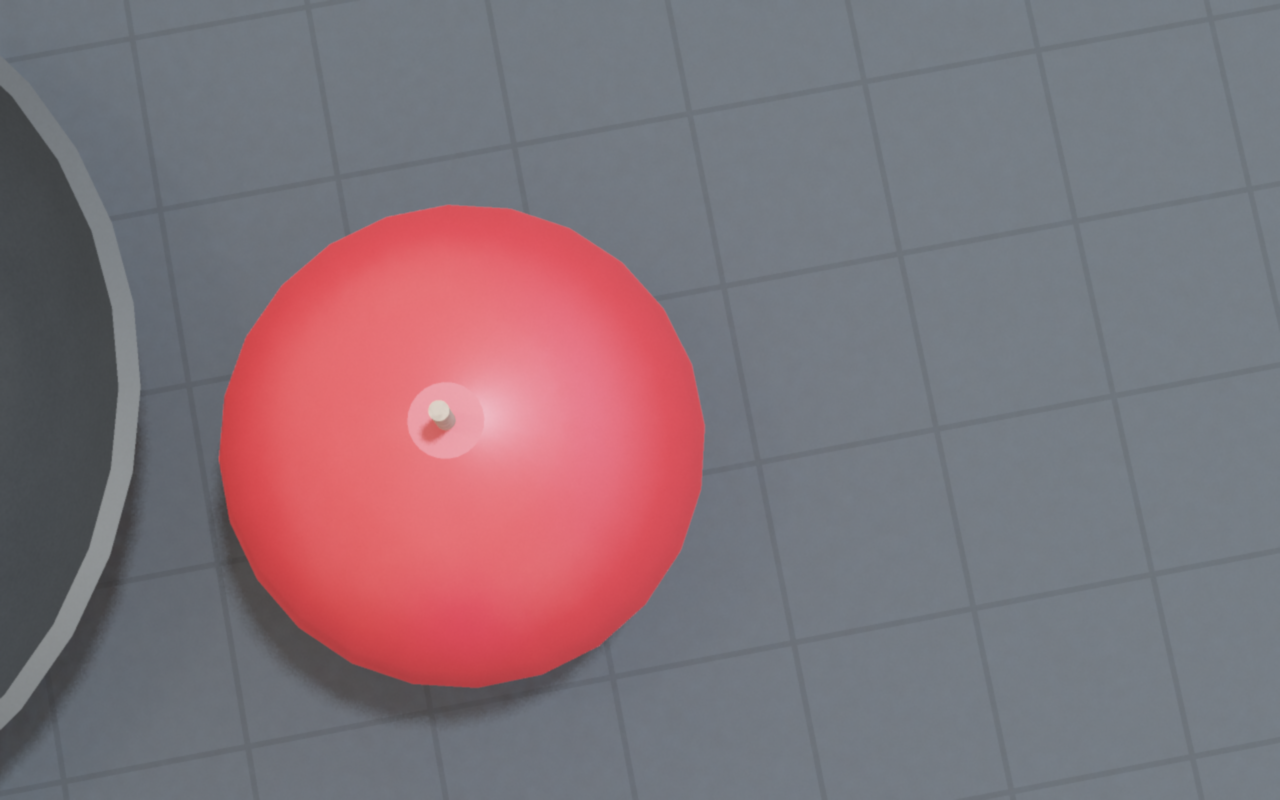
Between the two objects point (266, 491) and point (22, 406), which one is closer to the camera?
point (266, 491)

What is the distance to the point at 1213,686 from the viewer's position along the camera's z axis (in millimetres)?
317

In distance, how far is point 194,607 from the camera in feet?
1.041

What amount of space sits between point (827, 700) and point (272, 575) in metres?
0.091

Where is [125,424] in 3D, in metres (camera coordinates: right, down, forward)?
(-0.071, 0.003, 0.286)

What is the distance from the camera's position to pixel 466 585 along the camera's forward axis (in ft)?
0.859

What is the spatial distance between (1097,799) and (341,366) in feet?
0.444

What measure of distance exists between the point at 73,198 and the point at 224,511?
56mm

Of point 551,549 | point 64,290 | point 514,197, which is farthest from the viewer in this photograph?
point 514,197

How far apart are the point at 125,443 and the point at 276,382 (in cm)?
3.1

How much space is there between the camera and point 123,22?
329mm

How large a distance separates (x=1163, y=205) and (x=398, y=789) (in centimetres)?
14.9

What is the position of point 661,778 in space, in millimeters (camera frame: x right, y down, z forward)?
(3, 57, 315)

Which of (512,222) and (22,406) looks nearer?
(512,222)

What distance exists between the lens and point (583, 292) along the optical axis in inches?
10.65

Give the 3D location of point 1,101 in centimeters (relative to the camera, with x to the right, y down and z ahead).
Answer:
(-9.0, -4.2, 29.5)

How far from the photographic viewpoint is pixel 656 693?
1.037ft

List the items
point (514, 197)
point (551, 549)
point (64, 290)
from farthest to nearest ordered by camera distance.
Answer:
point (514, 197), point (64, 290), point (551, 549)

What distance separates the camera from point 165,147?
326 millimetres

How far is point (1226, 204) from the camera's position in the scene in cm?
32.6

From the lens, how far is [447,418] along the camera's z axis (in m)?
0.250

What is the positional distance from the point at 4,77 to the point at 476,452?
0.092 m

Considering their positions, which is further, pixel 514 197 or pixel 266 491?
pixel 514 197
